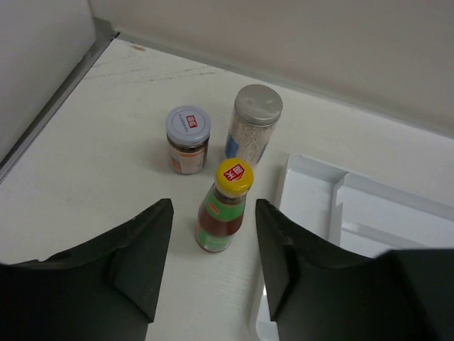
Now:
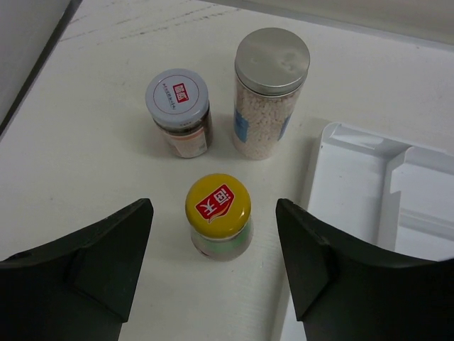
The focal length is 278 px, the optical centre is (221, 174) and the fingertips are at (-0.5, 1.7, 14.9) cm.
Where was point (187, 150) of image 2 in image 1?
[188, 166]
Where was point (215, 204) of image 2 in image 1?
[234, 173]
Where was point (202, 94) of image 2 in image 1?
[207, 124]
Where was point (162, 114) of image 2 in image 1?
[177, 134]
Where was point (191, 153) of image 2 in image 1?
[190, 169]
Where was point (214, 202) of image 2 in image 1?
[233, 172]
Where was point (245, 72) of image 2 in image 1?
[242, 108]
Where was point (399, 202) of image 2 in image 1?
[341, 211]
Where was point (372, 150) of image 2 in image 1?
[322, 176]
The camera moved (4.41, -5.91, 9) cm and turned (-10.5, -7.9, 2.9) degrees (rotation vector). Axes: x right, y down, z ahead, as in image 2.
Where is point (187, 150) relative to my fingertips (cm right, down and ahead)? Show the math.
Match in image 1: (188, 166)
Lens distortion: small
Without the rotation = (188, 166) rotated by (10.5, 7.9, -2.9) degrees = (225, 115)
Shift in x = 225 - 187 = 38 px
Pixels from centre = 225 - 221 = 4 px
Depth = (focal length * move right - pixels from centre * move ahead) / shift = (278 * 4.41 - 4 * 9) / 38 = (1225.98 - 36) / 38 = 1189.98 / 38 = 31.3 cm
Right of the camera = (x - centre x) * depth / focal length = (187 - 221) * 31.3 / 278 = -3.8 cm
Down from the camera = (y - centre y) * depth / focal length = (150 - 174) * 31.3 / 278 = -2.7 cm
From the fingertips = (right, down, depth) - fingertips = (-3.8, -2.7, 31.3) - (-0.5, 1.7, 14.9) = (-3.3, -4.4, 16.4) cm
Would closing now pinch that exact spot? no
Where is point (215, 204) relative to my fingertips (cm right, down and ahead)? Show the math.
Match in image 1: (234, 173)
Lens distortion: small
Without the rotation = (234, 173) rotated by (10.5, 7.9, -2.9) degrees = (272, 119)
Shift in y = 119 - 204 = -85 px
Pixels from centre = 119 - 174 = -55 px
Depth = (focal length * move down - pixels from centre * move ahead) / shift = (278 * (-5.91) - (-55) * 9) / (-85) = (-1642.98 - (-495)) / (-85) = -1147.98 / (-85) = 13.5 cm
Right of the camera = (x - centre x) * depth / focal length = (215 - 221) * 13.5 / 278 = -0.3 cm
Down from the camera = (y - centre y) * depth / focal length = (204 - 174) * 13.5 / 278 = 1.5 cm
From the fingertips = (right, down, depth) - fingertips = (-0.3, 1.5, 13.5) - (-0.5, 1.7, 14.9) = (0.2, -0.2, -1.4) cm
Would closing now pinch that exact spot? maybe
